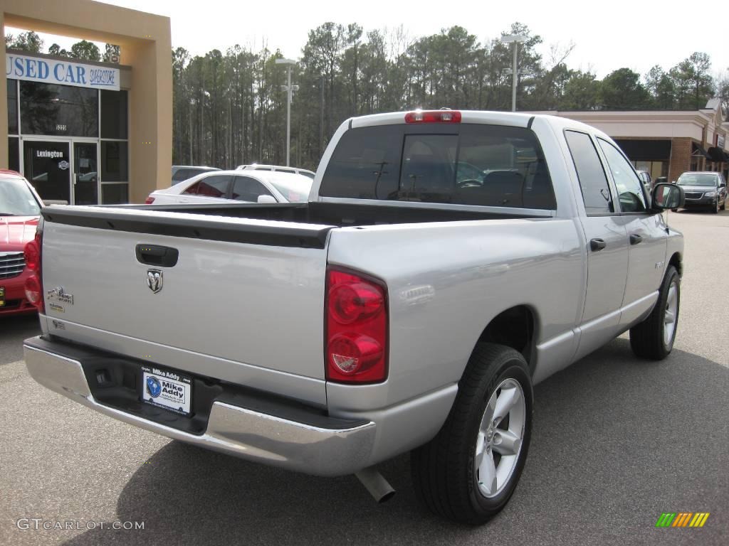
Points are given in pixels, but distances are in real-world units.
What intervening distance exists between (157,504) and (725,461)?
319 centimetres

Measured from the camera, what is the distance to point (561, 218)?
13.2 ft

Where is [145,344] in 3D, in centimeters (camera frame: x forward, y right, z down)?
(302, -96, 31)

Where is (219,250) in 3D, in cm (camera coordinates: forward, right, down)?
(270, -57, -9)

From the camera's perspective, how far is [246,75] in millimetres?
68562

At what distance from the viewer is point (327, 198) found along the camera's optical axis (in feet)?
16.1

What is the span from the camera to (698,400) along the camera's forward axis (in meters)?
5.11

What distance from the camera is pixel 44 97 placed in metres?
20.0

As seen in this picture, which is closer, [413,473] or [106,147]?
[413,473]

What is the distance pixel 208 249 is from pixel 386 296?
761 mm

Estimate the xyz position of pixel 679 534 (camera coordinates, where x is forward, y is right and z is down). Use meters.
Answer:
(3.21, 1.46, 1.22)

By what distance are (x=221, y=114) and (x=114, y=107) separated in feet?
170

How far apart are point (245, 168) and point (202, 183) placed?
448 inches

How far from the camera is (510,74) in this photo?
70562mm

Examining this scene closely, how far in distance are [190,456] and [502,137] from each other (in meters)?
2.69

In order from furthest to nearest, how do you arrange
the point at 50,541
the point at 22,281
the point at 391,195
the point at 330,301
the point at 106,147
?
the point at 106,147 > the point at 22,281 > the point at 391,195 > the point at 50,541 > the point at 330,301

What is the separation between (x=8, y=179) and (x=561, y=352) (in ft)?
23.8

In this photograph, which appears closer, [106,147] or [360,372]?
[360,372]

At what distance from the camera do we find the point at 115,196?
21.8 m

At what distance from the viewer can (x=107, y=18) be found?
773 inches

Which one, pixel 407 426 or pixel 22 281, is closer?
pixel 407 426

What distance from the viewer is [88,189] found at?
2077 cm

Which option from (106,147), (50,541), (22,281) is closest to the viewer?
(50,541)
